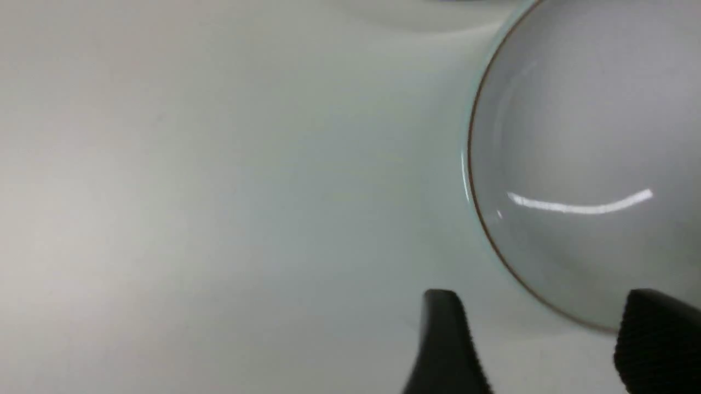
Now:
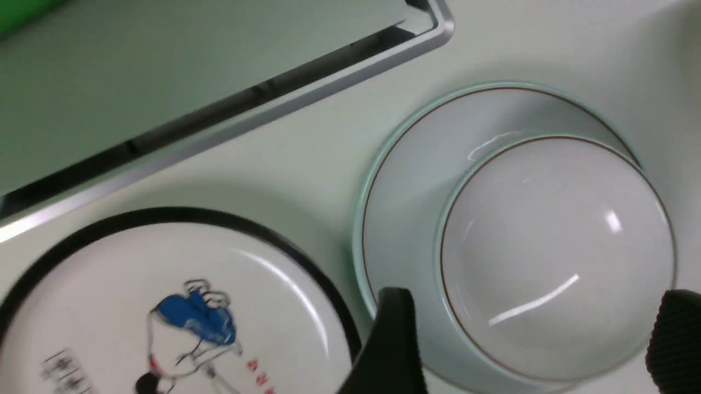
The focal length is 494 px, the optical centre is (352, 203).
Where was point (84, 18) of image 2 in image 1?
out of view
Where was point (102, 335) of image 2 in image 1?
out of view
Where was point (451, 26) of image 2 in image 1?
out of view
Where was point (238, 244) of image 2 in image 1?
out of view
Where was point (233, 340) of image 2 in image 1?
out of view
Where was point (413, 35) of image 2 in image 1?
out of view
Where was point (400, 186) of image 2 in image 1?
out of view
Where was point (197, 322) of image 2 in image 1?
out of view
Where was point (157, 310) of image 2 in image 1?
out of view
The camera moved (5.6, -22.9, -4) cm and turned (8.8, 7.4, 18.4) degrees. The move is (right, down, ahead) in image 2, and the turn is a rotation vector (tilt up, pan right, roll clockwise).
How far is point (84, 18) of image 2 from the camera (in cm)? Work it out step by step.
Same point in image 1: out of view, so can't triangulate
Depth ≈ 26.0 cm
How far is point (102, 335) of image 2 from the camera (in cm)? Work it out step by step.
Same point in image 1: out of view, so can't triangulate
Depth ≈ 25.4 cm
